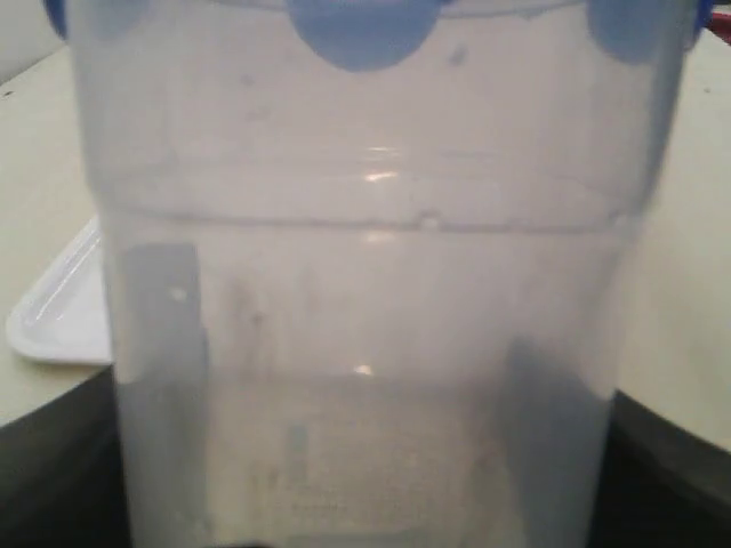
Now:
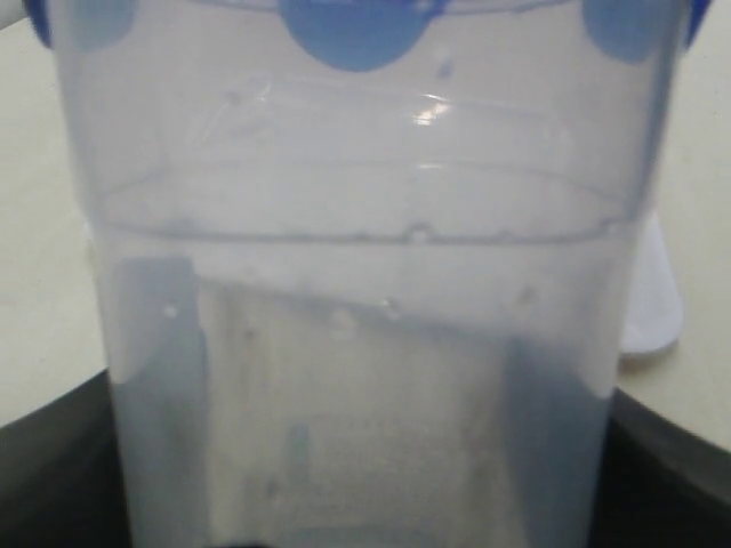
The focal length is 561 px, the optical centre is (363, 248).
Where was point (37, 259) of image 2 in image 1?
out of view
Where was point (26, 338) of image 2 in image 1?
out of view
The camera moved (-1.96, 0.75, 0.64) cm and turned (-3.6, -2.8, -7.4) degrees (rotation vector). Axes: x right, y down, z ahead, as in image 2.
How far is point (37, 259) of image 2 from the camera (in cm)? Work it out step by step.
Match in image 1: out of view, so can't triangulate
Depth: about 25.8 cm
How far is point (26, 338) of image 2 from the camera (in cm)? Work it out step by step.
Match in image 1: out of view, so can't triangulate
Depth: about 22.4 cm
